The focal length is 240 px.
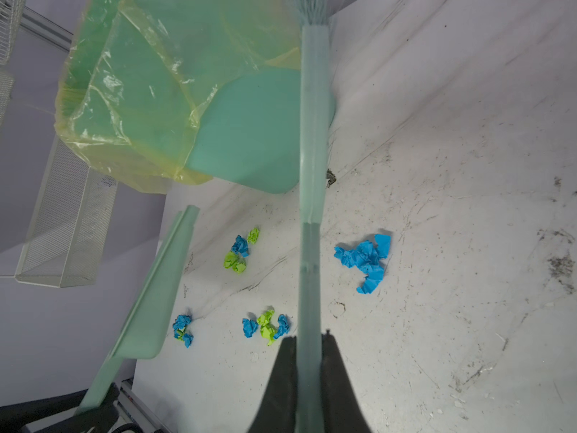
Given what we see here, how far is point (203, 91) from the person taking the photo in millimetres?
216

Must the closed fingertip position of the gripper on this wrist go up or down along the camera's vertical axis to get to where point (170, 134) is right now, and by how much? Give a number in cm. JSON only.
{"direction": "up", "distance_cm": 11.8}

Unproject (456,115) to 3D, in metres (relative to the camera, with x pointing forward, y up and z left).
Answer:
(0.253, 0.105, -0.187)

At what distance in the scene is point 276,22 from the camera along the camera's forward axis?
229mm

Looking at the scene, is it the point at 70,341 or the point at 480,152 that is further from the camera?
the point at 70,341

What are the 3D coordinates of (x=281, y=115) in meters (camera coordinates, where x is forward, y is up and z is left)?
(0.285, 0.111, 0.007)

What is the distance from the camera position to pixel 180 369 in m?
0.51

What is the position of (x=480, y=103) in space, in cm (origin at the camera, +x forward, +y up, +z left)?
(24.0, 11.2, -20.4)

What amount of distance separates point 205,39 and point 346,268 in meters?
0.27

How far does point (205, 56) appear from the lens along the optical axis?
20.2 cm

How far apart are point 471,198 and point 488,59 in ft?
0.47

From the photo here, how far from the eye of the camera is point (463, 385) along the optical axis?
0.703ft

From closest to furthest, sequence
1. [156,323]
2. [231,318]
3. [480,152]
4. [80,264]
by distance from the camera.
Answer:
[156,323]
[480,152]
[231,318]
[80,264]

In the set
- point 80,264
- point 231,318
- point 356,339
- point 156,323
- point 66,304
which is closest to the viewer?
point 156,323

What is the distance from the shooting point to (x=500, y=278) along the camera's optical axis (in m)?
0.21

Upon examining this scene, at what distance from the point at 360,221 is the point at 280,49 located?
7.95 inches

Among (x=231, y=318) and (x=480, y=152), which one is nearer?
(x=480, y=152)

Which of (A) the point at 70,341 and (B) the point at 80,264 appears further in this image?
(A) the point at 70,341

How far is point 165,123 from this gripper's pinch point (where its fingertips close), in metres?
0.21

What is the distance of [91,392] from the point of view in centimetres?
21.9

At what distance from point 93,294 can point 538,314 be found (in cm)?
81.0

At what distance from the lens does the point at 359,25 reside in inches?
14.24

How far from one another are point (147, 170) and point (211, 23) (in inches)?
5.86

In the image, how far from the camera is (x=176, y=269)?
0.640ft

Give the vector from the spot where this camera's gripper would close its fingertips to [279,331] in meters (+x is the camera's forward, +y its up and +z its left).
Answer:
(0.252, -0.103, 0.018)

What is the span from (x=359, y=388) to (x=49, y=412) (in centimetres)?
28.5

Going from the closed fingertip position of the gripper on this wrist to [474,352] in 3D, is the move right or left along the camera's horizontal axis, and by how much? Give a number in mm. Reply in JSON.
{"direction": "right", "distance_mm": 164}
